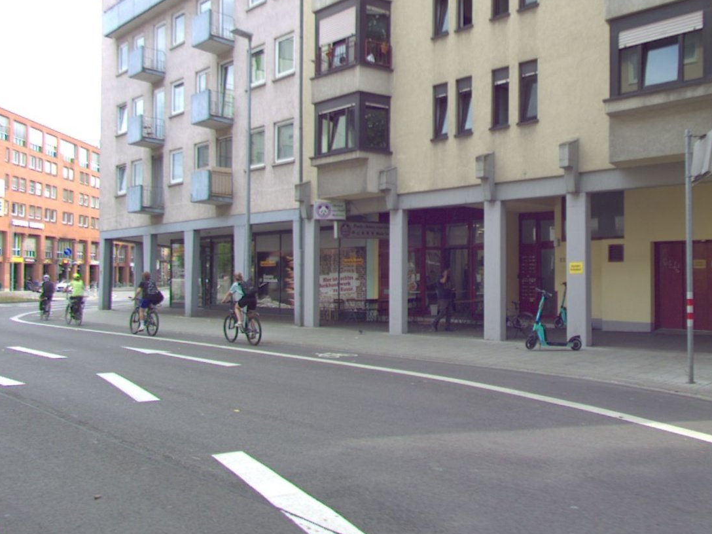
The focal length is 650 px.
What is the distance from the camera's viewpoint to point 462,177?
16075 millimetres

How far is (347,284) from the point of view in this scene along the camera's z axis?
2430cm

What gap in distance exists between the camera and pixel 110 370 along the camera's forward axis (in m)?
12.0

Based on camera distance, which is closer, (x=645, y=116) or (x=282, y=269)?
(x=645, y=116)

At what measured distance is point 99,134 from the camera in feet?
112

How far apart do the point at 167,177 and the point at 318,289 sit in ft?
35.9

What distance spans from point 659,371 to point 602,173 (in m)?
4.54

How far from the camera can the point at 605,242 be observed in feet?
52.2

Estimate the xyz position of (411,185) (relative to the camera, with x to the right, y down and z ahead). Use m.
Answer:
(1.52, -2.12, 17.42)

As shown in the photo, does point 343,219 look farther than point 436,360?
Yes

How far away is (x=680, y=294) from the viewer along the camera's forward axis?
1450 centimetres

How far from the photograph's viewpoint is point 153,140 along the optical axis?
29077 mm

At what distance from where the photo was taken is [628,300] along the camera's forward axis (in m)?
15.2

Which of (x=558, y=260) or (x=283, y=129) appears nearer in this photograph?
(x=558, y=260)

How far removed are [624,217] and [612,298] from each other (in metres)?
1.97

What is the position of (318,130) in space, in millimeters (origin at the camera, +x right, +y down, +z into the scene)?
(-1045, -3820, 19123)

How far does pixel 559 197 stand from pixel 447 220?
7.26 meters

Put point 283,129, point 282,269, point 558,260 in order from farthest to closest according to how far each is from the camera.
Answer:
point 282,269 > point 283,129 > point 558,260

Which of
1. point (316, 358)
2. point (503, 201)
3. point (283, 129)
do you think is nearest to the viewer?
point (316, 358)

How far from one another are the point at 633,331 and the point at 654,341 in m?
1.30

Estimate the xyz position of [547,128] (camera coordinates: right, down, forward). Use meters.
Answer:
(4.29, -3.02, 14.17)

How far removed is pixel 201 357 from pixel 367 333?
20.8 ft

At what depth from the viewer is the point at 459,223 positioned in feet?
68.1
